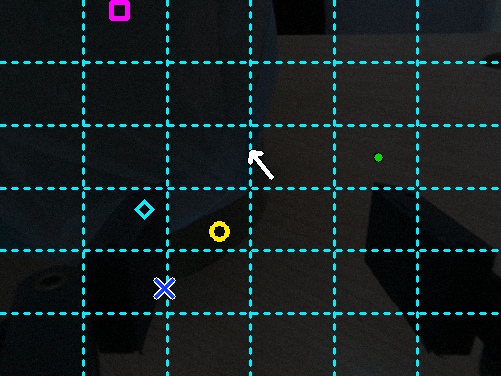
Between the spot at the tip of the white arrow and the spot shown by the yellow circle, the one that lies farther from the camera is the spot shown by the yellow circle.
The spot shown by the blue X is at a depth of 21.9 cm.
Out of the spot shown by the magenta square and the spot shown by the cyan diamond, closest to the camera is the spot shown by the cyan diamond.
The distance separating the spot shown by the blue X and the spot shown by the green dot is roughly 18.3 cm.
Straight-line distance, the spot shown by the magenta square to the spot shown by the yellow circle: 13.4 cm.
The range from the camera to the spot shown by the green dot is 28.1 cm.
